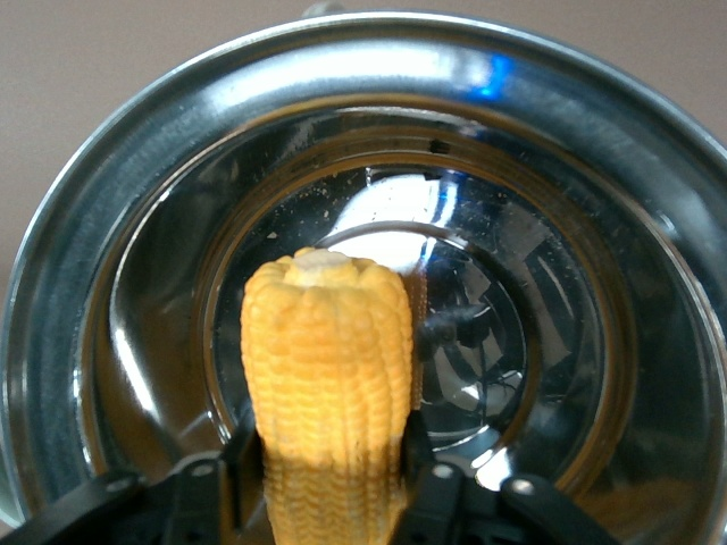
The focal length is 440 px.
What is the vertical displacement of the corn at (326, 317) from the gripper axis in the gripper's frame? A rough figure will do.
5 cm up in the tool frame.
